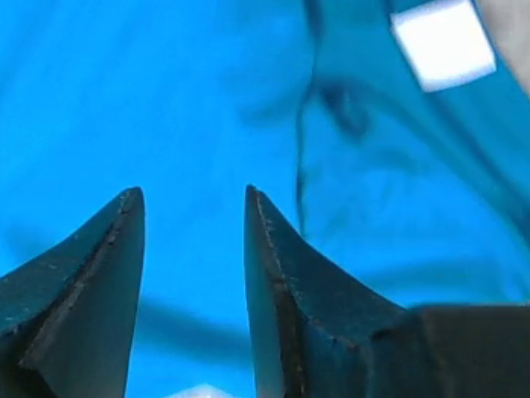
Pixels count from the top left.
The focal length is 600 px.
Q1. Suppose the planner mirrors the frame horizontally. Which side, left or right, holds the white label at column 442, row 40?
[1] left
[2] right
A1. 1

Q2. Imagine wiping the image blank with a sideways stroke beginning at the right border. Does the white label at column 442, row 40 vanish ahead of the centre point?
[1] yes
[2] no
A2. 1

